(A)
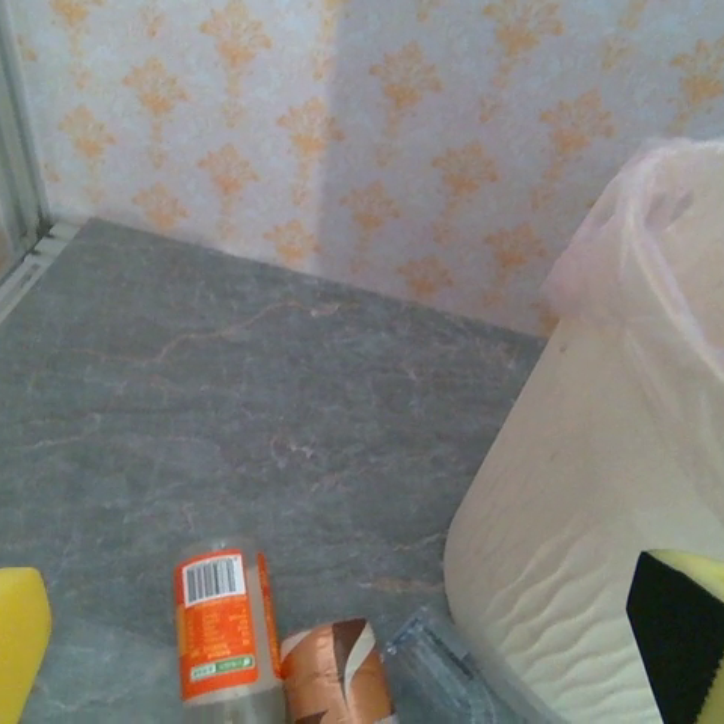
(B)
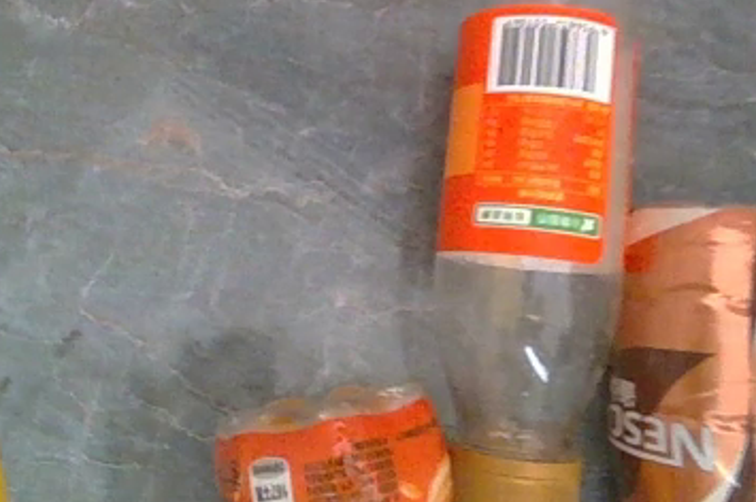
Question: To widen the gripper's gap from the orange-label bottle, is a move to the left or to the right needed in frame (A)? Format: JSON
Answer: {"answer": "right"}

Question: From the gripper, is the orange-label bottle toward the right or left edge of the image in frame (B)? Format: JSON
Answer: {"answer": "right"}

